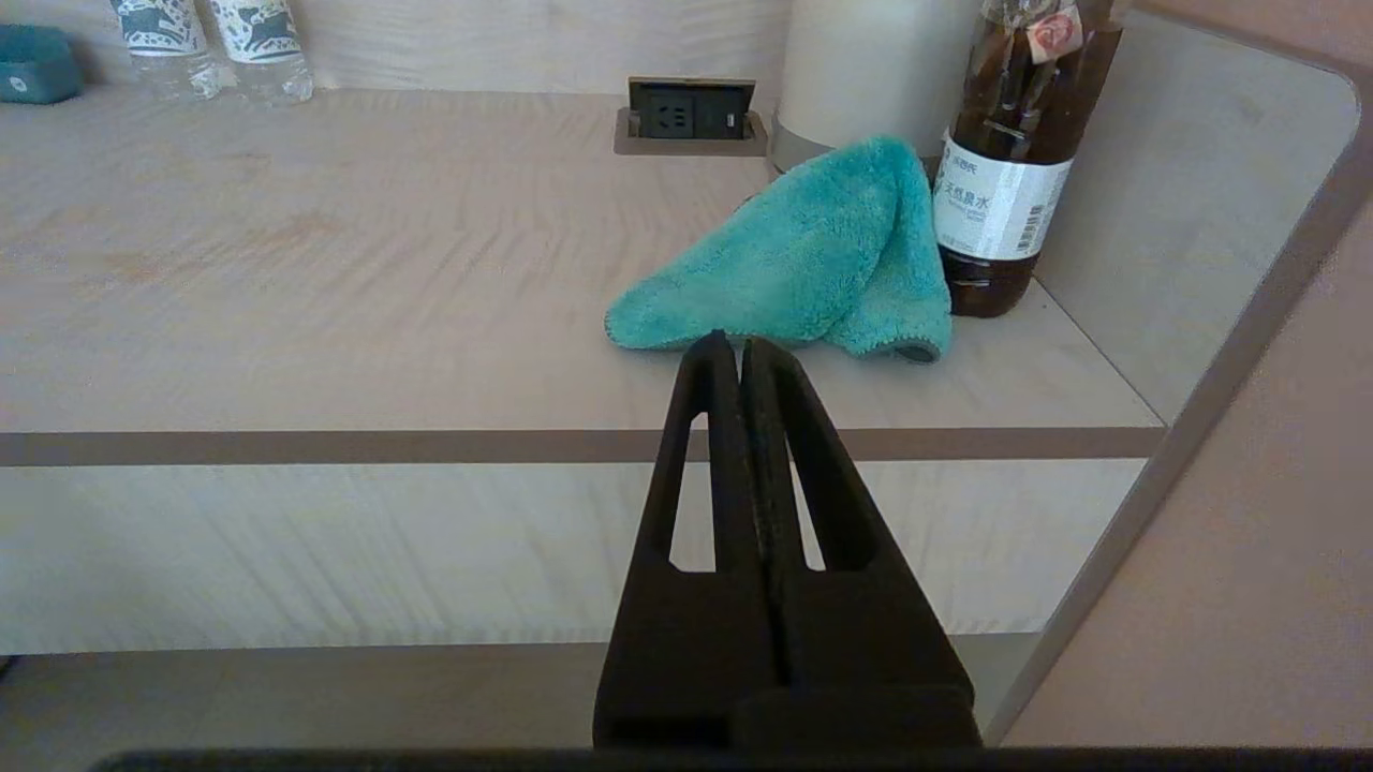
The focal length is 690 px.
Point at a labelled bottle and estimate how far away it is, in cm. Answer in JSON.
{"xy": [1046, 44], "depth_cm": 28.2}
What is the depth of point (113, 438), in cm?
29.3
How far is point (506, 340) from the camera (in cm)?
36.1
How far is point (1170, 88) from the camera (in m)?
0.30
